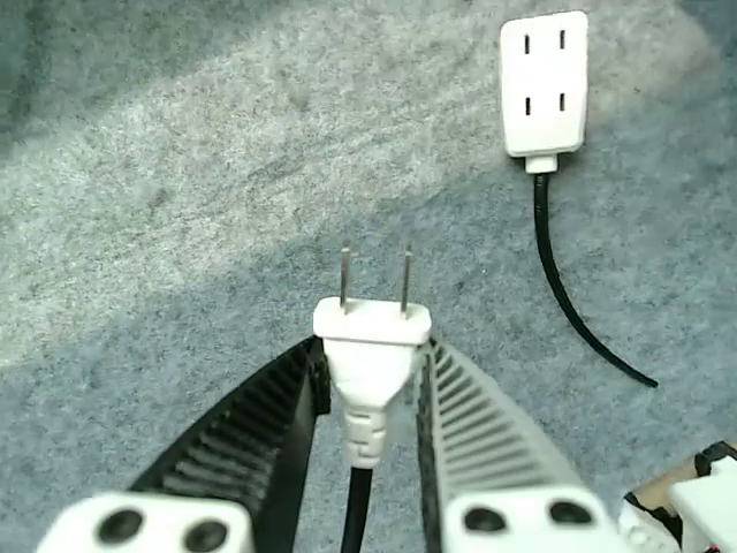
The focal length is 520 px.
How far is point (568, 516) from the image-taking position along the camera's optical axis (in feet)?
0.24

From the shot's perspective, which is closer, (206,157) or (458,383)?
(458,383)

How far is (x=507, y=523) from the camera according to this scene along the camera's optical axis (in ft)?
0.24

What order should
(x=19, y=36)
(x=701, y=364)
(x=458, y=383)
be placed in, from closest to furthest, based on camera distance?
(x=458, y=383)
(x=19, y=36)
(x=701, y=364)

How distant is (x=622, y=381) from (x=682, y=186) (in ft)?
0.30

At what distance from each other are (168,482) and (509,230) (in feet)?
0.59

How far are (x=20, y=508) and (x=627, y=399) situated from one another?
30.2 cm

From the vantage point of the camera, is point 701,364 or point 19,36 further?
point 701,364

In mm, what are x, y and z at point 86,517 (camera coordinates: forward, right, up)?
(70, -38, -32)

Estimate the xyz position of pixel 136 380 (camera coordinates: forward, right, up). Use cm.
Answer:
(24.1, -10.8, -4.8)

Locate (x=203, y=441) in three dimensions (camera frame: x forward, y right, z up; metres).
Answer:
(0.090, -0.029, -0.028)

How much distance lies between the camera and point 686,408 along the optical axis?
0.25m

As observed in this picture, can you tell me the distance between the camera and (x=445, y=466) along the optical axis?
8.6 cm

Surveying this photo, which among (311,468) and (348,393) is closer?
(348,393)

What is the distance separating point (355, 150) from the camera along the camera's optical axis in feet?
0.70

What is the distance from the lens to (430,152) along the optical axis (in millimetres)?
215

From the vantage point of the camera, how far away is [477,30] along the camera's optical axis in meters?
0.20

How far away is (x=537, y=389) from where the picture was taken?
9.70 inches

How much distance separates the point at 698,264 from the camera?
23.1cm

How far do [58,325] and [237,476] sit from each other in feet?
0.63

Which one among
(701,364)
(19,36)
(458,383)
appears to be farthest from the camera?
(701,364)

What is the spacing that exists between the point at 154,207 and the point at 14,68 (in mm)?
75

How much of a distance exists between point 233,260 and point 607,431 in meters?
0.20
